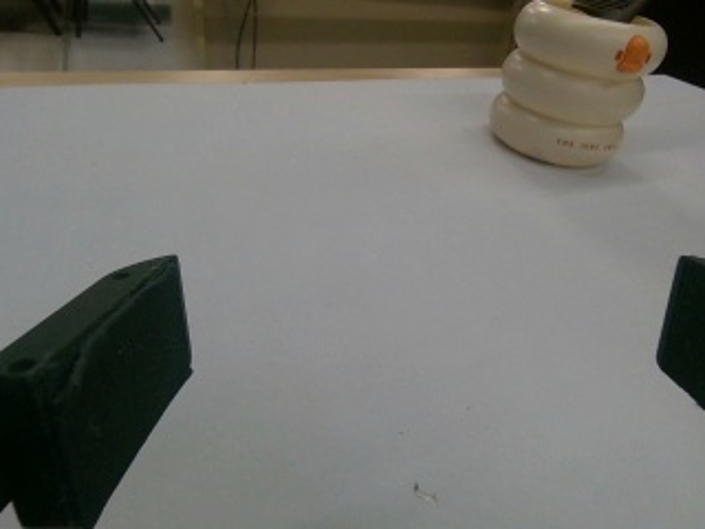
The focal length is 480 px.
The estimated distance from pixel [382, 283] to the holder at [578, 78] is 212 millimeters.
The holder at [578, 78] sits 313 millimeters from the camera.
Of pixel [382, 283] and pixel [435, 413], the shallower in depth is pixel [435, 413].
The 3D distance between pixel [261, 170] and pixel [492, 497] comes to 219 millimeters.
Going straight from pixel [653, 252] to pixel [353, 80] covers 336 millimeters.
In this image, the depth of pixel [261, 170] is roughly 294 millimeters.
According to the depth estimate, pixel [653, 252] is 272 millimeters from the camera.
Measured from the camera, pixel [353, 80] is 493 millimeters away.
